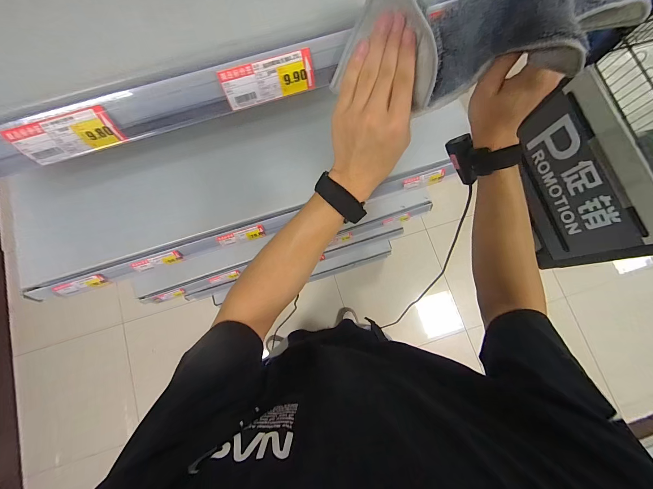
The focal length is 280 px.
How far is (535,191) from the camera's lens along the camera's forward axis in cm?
147.0

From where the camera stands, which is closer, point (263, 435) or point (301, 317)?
point (263, 435)

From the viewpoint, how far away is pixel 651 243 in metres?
1.02

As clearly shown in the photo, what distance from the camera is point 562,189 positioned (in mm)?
1317

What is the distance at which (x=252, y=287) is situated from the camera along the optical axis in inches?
13.98

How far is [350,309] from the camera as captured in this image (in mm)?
1552

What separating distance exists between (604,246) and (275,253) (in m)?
1.51

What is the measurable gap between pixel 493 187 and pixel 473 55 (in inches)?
6.34

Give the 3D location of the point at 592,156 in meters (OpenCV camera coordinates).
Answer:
(1.085, -0.359, 1.138)

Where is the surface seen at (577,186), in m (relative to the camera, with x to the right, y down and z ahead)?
(1.109, -0.258, 1.232)

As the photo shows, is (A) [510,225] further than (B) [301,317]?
No

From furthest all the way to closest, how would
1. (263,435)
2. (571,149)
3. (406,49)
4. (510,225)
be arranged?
1. (571,149)
2. (510,225)
3. (406,49)
4. (263,435)

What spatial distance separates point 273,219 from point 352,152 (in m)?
0.28

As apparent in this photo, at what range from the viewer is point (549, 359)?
0.30m

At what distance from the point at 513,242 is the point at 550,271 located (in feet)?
5.20

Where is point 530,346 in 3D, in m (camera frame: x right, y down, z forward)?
(0.234, 0.117, 0.320)

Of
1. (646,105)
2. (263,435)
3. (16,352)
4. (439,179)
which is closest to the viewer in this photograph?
(263,435)

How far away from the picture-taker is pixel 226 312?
35.9 centimetres

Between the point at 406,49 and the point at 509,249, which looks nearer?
the point at 406,49

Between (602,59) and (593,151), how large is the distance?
0.33 m

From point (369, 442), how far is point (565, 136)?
5.039 ft

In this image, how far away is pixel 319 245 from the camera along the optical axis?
36.1cm

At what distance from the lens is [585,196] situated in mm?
1213
